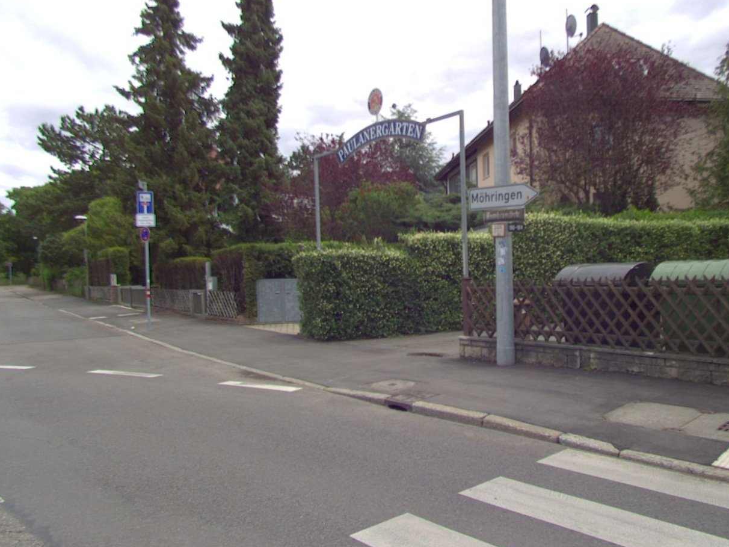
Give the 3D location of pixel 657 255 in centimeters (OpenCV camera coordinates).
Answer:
(727, -44, 1429)

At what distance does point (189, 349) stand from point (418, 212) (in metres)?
7.93

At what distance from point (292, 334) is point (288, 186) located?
39.3ft

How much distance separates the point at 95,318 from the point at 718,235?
73.8ft

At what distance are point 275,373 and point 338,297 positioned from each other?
3.73 meters

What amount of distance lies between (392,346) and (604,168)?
11.7 m

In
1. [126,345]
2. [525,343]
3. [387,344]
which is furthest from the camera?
[126,345]

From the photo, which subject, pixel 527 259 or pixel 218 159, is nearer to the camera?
pixel 527 259

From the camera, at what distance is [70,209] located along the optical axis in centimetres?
5024

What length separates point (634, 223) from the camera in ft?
46.0

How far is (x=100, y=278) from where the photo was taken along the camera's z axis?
118ft

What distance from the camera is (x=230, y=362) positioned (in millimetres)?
11345

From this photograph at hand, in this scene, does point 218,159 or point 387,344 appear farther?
point 218,159

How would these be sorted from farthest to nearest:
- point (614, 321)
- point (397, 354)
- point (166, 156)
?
point (166, 156), point (397, 354), point (614, 321)

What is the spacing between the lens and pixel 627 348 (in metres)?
7.52

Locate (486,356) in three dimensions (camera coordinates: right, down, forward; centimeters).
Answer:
(192, 127, 927)

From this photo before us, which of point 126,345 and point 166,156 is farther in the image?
point 166,156

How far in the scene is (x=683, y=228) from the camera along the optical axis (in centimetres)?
1411

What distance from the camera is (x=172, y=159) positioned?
1015 inches

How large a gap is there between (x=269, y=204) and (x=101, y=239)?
61.6 ft

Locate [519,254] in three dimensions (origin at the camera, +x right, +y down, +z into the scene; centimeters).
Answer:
(360, -43, 1361)

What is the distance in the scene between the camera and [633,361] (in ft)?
24.0

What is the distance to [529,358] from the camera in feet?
28.2
